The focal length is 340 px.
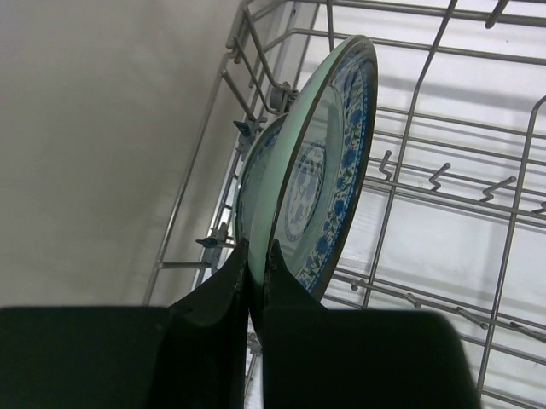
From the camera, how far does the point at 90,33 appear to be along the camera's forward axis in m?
0.182

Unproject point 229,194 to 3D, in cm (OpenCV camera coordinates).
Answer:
(-4.5, -1.4, 35.3)

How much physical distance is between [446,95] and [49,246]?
38.3 cm

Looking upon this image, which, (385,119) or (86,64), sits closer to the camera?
(86,64)

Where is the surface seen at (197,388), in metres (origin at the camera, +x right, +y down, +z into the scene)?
(-0.012, 0.029, 0.053)

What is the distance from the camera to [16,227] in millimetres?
166

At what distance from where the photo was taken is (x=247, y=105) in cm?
32.2

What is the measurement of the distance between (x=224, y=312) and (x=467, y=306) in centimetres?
32.6

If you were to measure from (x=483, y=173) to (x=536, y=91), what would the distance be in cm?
10.4

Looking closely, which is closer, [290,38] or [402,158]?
[402,158]

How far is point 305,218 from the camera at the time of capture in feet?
0.668

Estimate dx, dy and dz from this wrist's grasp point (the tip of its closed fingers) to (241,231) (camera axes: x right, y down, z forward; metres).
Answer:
(-0.016, 0.000, 0.082)

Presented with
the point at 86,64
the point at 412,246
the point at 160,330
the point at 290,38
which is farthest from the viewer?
the point at 290,38

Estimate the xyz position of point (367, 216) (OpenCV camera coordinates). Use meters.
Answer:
(0.097, 0.009, 0.347)

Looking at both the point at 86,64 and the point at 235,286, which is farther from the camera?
the point at 86,64

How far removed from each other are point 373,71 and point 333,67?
0.218 feet

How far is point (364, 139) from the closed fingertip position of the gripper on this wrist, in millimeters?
105

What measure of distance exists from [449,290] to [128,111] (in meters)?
0.322

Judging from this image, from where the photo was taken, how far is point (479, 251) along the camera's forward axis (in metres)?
0.327

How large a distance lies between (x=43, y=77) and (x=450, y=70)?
373 mm

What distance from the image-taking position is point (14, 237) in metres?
0.166

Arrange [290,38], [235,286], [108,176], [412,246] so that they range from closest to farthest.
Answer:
[235,286] → [108,176] → [412,246] → [290,38]

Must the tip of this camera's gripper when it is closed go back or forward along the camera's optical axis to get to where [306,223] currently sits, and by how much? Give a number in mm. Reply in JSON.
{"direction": "forward", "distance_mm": 57}

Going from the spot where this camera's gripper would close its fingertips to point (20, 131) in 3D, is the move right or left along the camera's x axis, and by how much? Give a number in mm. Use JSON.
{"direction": "left", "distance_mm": 114}

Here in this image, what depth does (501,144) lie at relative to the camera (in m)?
0.340

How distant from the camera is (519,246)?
0.323m

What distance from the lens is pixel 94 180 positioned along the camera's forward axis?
20.7 cm
